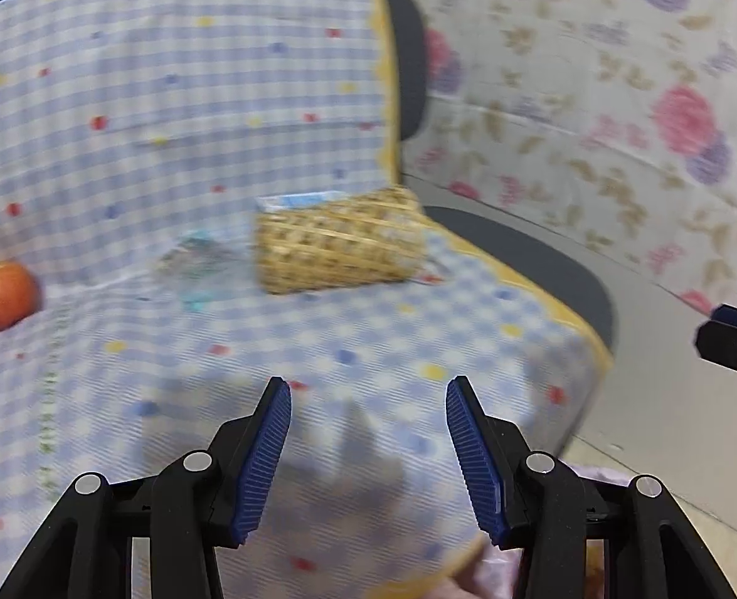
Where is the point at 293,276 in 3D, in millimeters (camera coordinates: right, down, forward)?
(-60, -19, 307)

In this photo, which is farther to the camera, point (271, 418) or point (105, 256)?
point (105, 256)

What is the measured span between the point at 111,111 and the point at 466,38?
0.61m

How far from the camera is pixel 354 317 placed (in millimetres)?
315

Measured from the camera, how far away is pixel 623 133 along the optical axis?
0.48 meters

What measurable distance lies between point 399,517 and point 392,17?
0.58m

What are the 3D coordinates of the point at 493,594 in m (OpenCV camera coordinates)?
(0.123, 0.290, 0.283)

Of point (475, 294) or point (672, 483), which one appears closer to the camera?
point (475, 294)

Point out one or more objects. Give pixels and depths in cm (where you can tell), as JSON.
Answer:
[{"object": "blue packet", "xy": [299, 202]}, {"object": "checked cloth", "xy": [162, 128], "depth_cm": 33.7}, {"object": "apple", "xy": [4, 296]}, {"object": "woven basket", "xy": [337, 246], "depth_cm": 30.4}, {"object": "clear wrapper", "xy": [199, 265]}]

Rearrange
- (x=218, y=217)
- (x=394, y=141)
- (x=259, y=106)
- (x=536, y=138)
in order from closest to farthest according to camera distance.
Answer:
1. (x=259, y=106)
2. (x=218, y=217)
3. (x=394, y=141)
4. (x=536, y=138)

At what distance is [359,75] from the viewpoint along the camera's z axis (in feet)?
1.46

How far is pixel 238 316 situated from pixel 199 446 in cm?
12.9

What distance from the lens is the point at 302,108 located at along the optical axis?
1.388 feet

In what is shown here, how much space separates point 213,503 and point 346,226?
26.0 centimetres

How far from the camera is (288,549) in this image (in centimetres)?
18.0

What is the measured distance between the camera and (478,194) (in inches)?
28.51

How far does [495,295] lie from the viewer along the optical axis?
35.6cm

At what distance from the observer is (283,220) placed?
0.995ft
